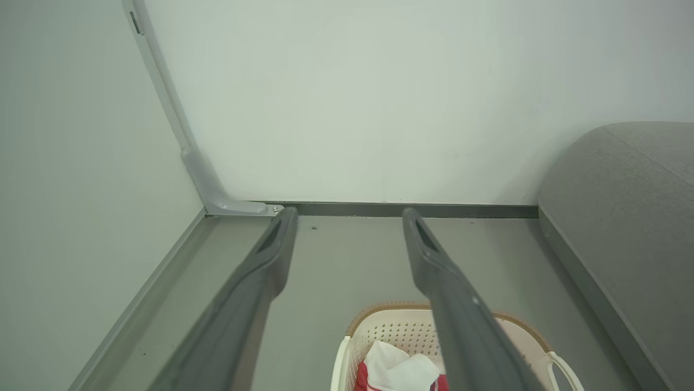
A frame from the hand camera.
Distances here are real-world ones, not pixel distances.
Measured point to point, pixel x=90, y=252 and pixel x=271, y=181 are 410 mm apart.
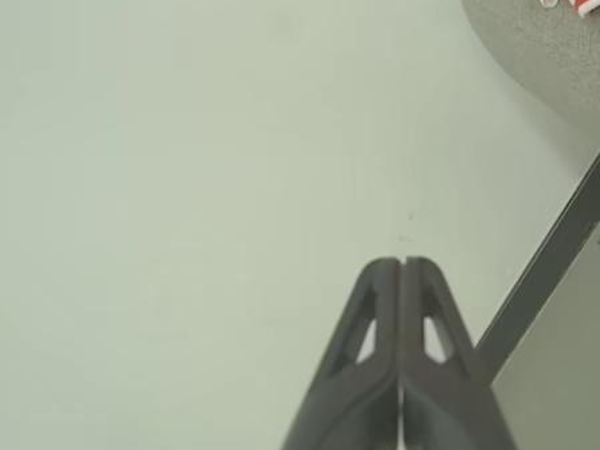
Measured point to point, pixel x=334, y=70 and pixel x=93, y=406 are 462 mm apart.
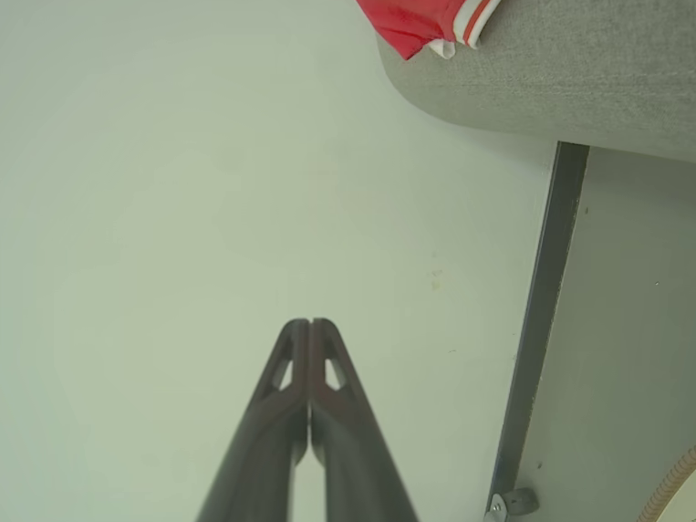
Measured point to point, pixel x=687, y=385 and pixel x=655, y=85 are 482 mm apart.
